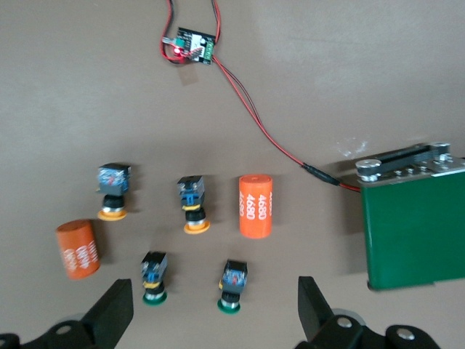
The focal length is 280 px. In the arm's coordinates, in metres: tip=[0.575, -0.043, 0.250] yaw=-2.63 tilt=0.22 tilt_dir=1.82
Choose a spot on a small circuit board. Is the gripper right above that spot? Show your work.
Small circuit board: at (192, 41)
Spot straight below the gripper: (237, 168)
Error right in the image ≈ -0.053 m
Error up in the image ≈ 0.169 m
Image right, in the arm's axes = (cos(yaw), sin(yaw)) = (cos(-2.63), sin(-2.63)) = (-0.872, -0.490)
Image up, in the arm's axes = (-sin(yaw), cos(yaw)) = (0.490, -0.872)
Move = error right · image right + error up · image up = -0.053 · (-0.872, -0.490) + 0.169 · (0.490, -0.872) = (0.129, -0.121) m
New position = tip + move = (0.575, -0.043) + (0.129, -0.121) = (0.704, -0.164) m
Distance to move = √(0.129² + (-0.121)²) = 0.177 m
Lined up (within 0.02 m)? 0.177 ≥ 0.02, so no
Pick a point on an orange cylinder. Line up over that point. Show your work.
Orange cylinder: at (256, 187)
Spot straight below the gripper: (237, 168)
Error right in the image ≈ 0.026 m
Error up in the image ≈ -0.012 m
Image right, in the arm's axes = (cos(yaw), sin(yaw)) = (cos(-2.63), sin(-2.63)) = (-0.872, -0.490)
Image up, in the arm's axes = (-sin(yaw), cos(yaw)) = (0.490, -0.872)
Move = error right · image right + error up · image up = 0.026 · (-0.872, -0.490) + (-0.012) · (0.490, -0.872) = (-0.029, -0.002) m
New position = tip + move = (0.575, -0.043) + (-0.029, -0.002) = (0.546, -0.045) m
Distance to move = √((-0.029)² + (-0.002)²) = 0.029 m
Lined up before the move (within 0.02 m)? 0.029 ≥ 0.02, so no
